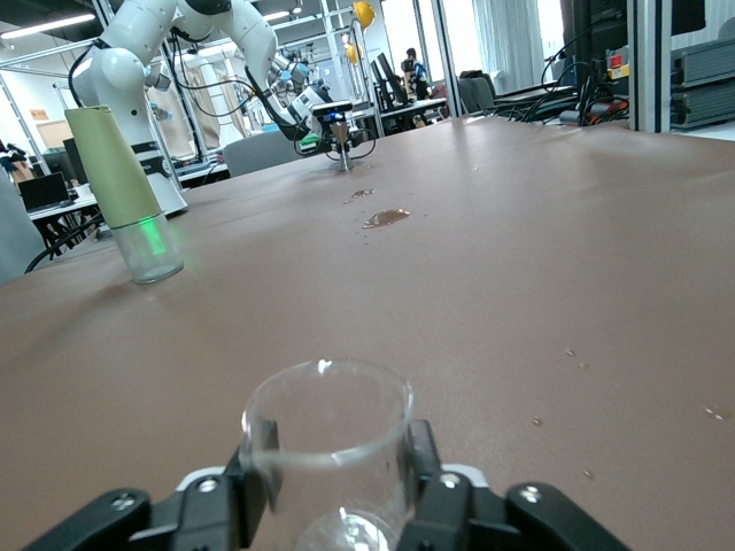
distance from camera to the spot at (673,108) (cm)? 74.3 centimetres
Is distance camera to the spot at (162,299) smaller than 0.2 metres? no
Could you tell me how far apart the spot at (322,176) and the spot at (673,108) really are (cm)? 77.4 centimetres
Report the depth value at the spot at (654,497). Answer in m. 0.167 metres
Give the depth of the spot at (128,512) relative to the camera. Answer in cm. 10.1 centimetres
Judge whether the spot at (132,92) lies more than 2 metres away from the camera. no
